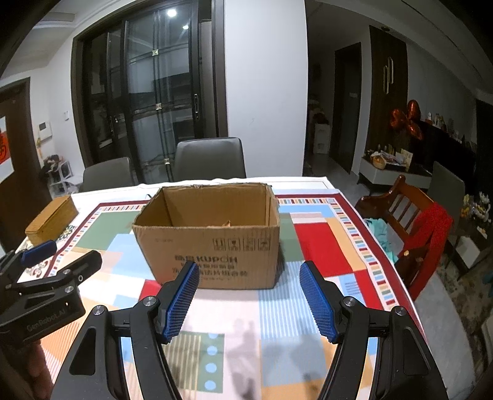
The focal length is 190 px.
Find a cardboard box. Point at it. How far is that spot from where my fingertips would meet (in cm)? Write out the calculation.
Where the fingertips would meet: pixel (250, 264), depth ≈ 12.9 cm
Cardboard box: pixel (225, 228), depth ≈ 25.3 cm
Ahead = object depth − fingertip depth = 25.3 − 12.9 = 12.4 cm
Right of the fingertips ≈ -3.4 cm
Down from the fingertips ≈ -1.4 cm
Straight-line distance = √(ahead² + right² + down²) = √(12.4² + (-3.4)² + (-1.4)²) = 12.9 cm
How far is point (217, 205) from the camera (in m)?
0.400
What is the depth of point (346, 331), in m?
0.059
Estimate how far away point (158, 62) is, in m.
1.048
